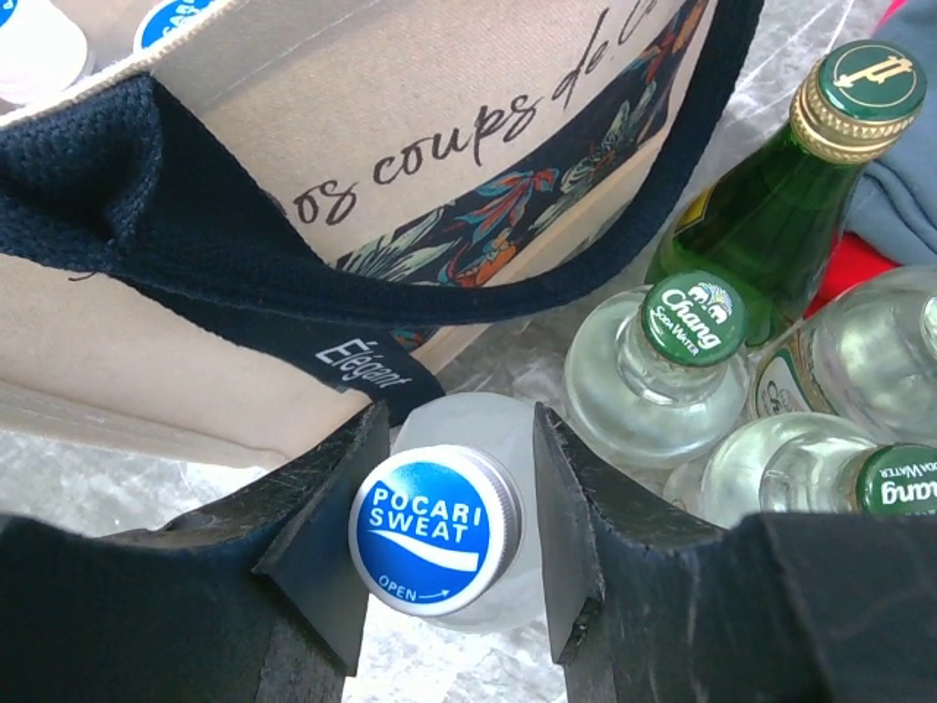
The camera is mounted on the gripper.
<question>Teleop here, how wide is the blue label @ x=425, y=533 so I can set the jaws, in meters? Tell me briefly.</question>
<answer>I'd estimate 0.024 m.</answer>
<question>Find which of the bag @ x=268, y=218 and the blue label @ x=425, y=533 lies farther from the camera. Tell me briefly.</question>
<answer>The bag.</answer>
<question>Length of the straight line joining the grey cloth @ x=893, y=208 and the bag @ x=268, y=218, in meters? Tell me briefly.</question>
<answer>Estimated: 0.288 m.</answer>
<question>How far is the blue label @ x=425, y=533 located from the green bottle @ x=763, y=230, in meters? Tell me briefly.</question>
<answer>Around 0.157 m, point to point.</answer>
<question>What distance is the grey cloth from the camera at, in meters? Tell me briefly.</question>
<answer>0.272 m, roughly.</answer>
